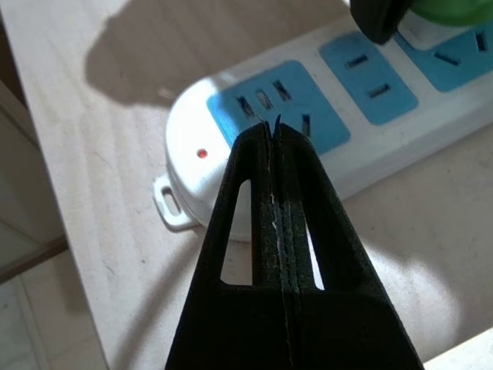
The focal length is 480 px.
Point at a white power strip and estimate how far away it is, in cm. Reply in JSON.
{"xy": [382, 147], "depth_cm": 14.9}
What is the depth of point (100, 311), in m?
0.154
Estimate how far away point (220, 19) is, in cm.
19.9
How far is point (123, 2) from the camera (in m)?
0.206
